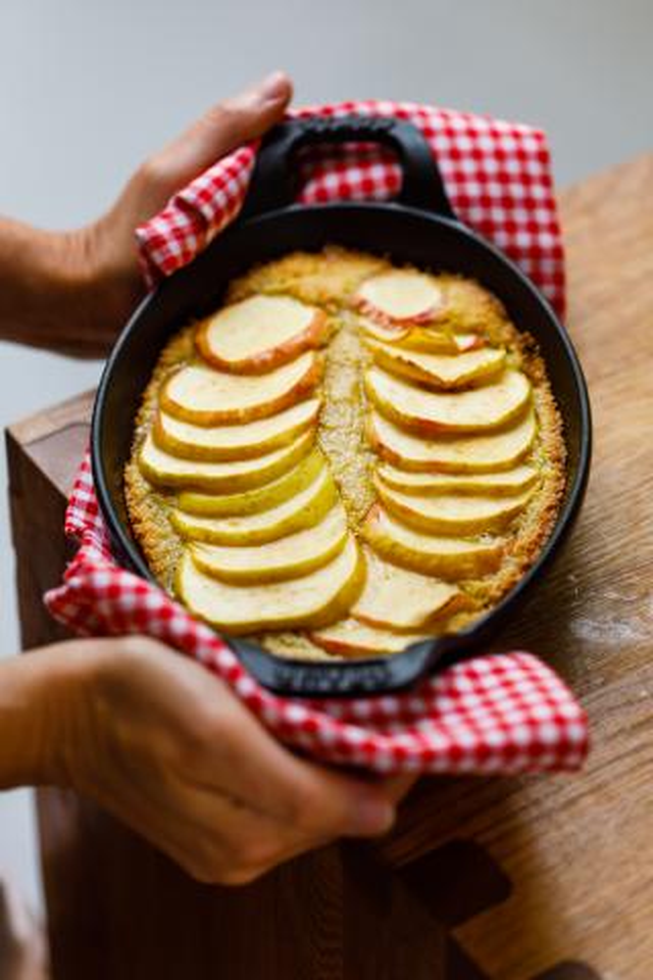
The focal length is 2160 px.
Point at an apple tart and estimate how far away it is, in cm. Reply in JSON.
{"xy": [345, 458], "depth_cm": 90.8}
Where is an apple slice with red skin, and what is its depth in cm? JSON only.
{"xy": [274, 597], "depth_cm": 84.9}
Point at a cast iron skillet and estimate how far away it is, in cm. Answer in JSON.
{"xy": [313, 231], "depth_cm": 99.4}
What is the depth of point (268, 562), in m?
0.86
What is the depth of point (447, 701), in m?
0.80
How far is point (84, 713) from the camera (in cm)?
79.9
